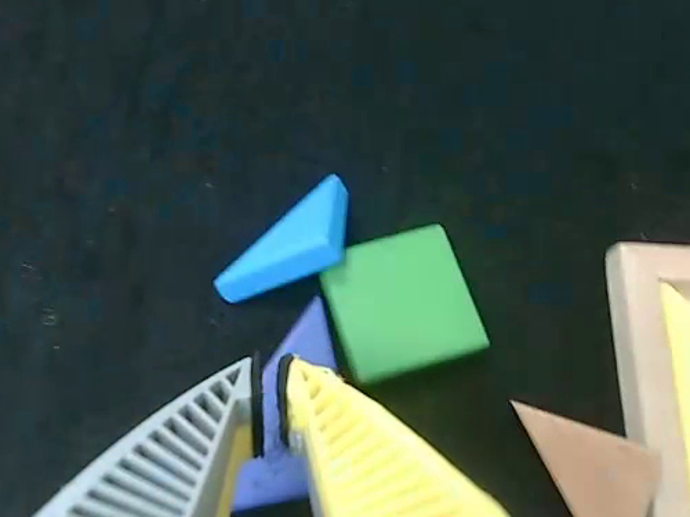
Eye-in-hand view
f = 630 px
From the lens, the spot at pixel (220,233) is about 6.9 in away.
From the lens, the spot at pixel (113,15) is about 7.9 in away.
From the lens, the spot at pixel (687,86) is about 8.3 in away.
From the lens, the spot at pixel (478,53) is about 8.2 in away.
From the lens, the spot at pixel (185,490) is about 3.5 in away.
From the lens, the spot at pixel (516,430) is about 6.4 in away.
